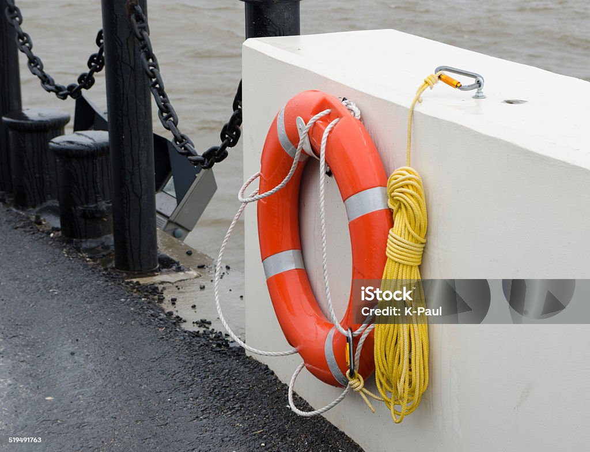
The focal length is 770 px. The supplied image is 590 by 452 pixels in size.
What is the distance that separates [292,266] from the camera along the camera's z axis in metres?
2.61

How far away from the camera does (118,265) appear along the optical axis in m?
3.91

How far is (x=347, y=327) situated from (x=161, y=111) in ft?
5.16

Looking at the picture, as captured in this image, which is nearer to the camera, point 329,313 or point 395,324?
point 395,324

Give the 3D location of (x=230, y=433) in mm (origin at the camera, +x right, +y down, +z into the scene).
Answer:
(-222, 712, 2637)

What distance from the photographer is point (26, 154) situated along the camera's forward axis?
183 inches

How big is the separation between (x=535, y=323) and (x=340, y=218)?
0.81 meters

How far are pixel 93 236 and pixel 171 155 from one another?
107 cm

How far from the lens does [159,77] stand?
3377 millimetres

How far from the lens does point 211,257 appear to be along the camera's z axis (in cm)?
414

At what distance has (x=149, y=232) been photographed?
152 inches

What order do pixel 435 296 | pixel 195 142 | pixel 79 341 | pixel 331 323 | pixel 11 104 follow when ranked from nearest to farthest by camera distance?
pixel 435 296
pixel 331 323
pixel 79 341
pixel 11 104
pixel 195 142

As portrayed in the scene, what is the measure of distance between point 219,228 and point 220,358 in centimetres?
434

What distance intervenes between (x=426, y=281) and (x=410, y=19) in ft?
28.9

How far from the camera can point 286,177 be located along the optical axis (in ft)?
8.27

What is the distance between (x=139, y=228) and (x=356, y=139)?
1938 mm

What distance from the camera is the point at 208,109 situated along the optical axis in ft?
29.9

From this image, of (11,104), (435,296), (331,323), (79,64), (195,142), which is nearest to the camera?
(435,296)

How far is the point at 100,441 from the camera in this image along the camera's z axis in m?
2.61

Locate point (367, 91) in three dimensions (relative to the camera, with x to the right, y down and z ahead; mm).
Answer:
(211, -388, 2229)

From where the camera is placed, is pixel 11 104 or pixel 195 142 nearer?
pixel 11 104

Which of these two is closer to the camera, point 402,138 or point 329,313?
point 402,138

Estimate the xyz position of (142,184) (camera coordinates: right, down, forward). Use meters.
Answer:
(-0.74, -0.20, 3.76)
